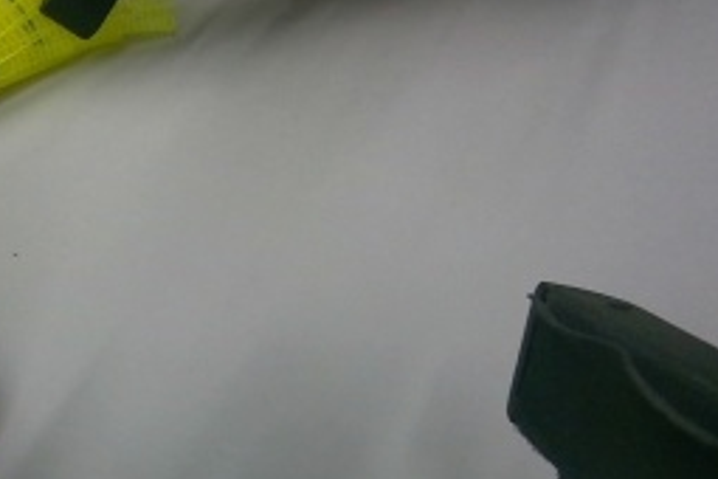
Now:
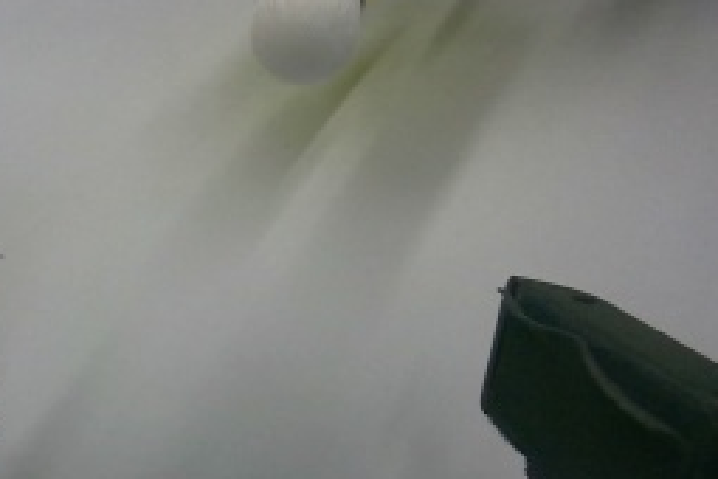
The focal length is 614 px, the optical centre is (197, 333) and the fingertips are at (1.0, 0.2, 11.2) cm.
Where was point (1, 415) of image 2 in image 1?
[12, 411]
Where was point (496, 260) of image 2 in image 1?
[513, 261]
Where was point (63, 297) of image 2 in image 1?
[76, 291]
